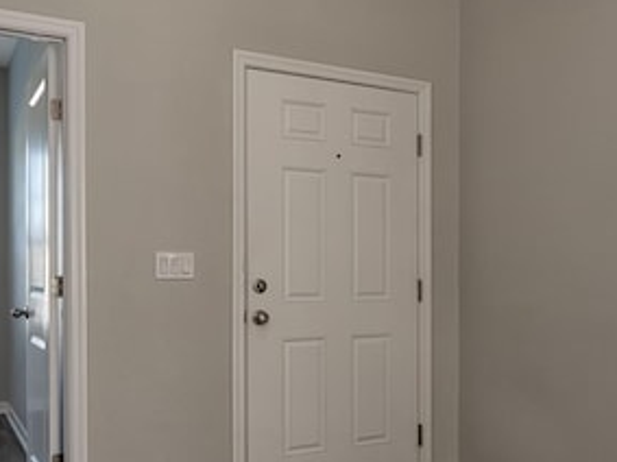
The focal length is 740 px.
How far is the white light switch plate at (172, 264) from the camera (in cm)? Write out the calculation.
Edges: (154, 266), (195, 266)
Real size ≈ 17.7 cm
Size in pixels = 195 - 154 = 41 px
Distance from the camera = focal length · real size / size in pixels = 740 · 17.7 / 41 = 319.5 cm
